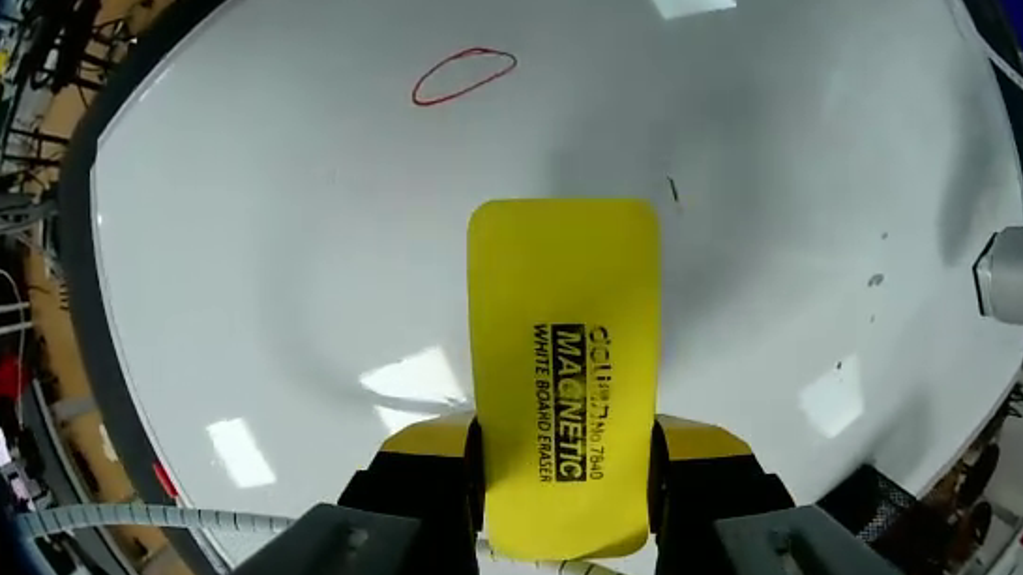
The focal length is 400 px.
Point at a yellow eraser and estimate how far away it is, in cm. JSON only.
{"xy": [563, 268], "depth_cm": 9.3}
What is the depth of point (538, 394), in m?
0.089
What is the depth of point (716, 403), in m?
0.180
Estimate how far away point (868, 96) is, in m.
0.181
